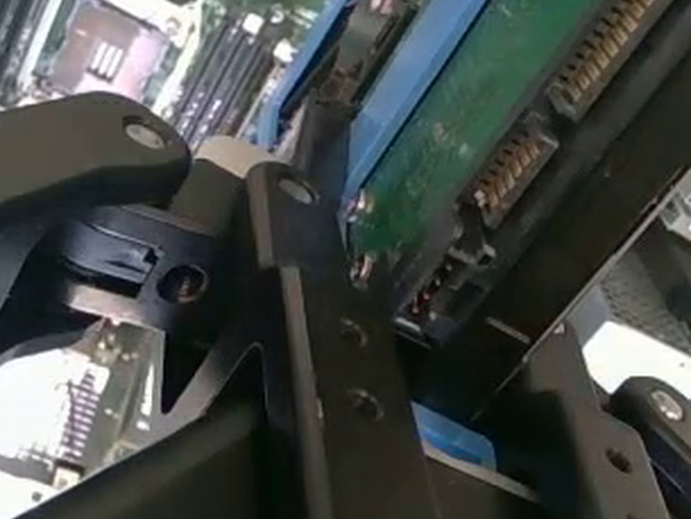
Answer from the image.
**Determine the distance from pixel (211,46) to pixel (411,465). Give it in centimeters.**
42.2 cm

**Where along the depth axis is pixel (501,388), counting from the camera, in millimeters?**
118 mm

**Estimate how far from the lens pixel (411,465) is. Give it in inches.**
3.2 in

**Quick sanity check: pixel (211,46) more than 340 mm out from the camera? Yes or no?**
yes

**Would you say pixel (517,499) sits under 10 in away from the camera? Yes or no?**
yes

